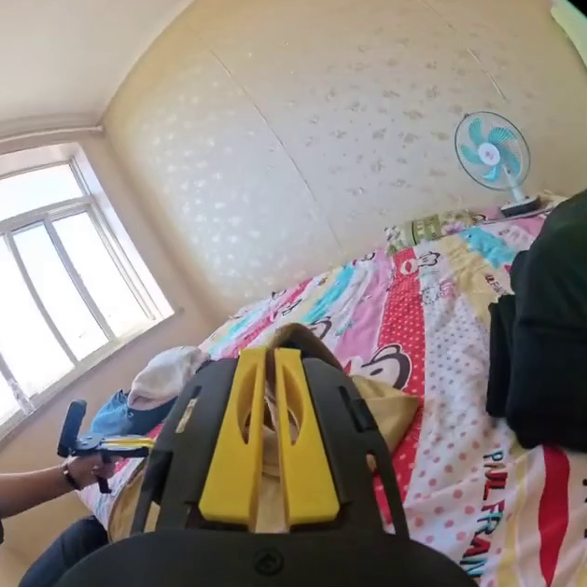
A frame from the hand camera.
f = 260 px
Question: If you measured from the camera, would pixel (x=103, y=282) or pixel (x=130, y=358) be closer?
Answer: pixel (x=130, y=358)

Question: Is pixel (x=424, y=225) more distant from the camera than 0.6 m? Reply YES or NO.
Answer: YES

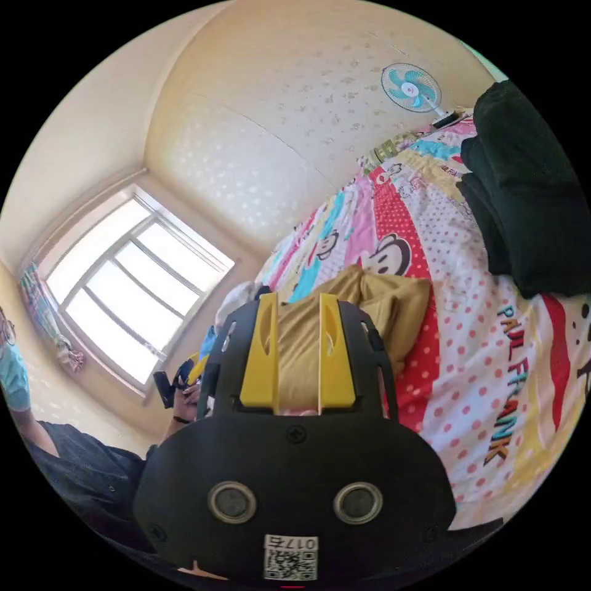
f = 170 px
Question: If you measured from the camera, would pixel (x=197, y=321) or pixel (x=205, y=213) be closer?
Answer: pixel (x=197, y=321)

Question: Is pixel (x=300, y=202) more distant from the camera than 2.9 m? Reply YES or NO.
Answer: NO

